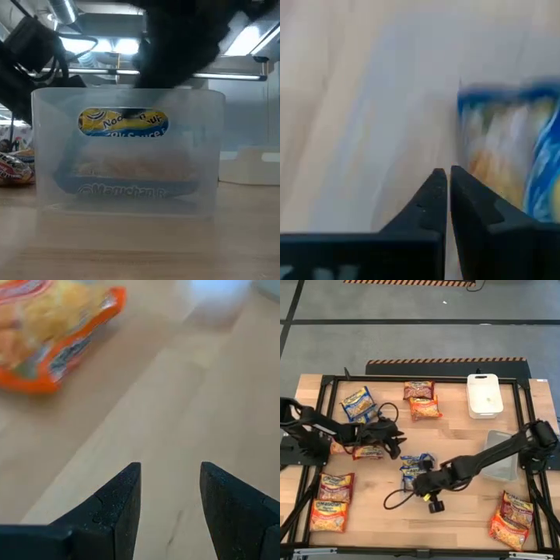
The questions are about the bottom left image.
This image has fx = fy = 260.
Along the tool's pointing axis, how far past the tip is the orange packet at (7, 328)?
About 7.3 centimetres
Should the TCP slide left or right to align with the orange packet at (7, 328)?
Left
